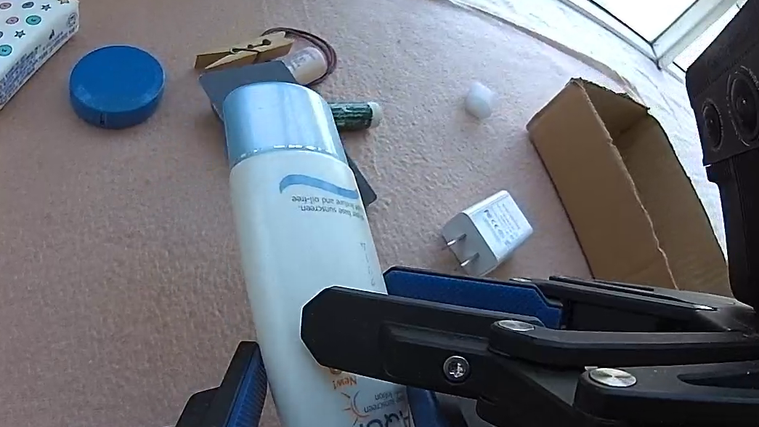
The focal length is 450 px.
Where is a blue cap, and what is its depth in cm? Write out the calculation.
Pixel: (267, 116)
Opposite edges: (224, 126), (332, 120)
Apparent span = √((332 - 224)² + (126 - 120)²) = 108 px
True span ≈ 3.4 cm
Depth = focal length · true span / apparent span = 450 · 3.4 / 108 = 14.2 cm
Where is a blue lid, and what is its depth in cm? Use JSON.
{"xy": [118, 83], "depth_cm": 19.0}
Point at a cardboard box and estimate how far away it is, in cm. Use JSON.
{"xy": [634, 208], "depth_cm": 25.3}
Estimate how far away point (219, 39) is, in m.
0.248
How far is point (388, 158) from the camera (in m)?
0.256
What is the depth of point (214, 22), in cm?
25.4
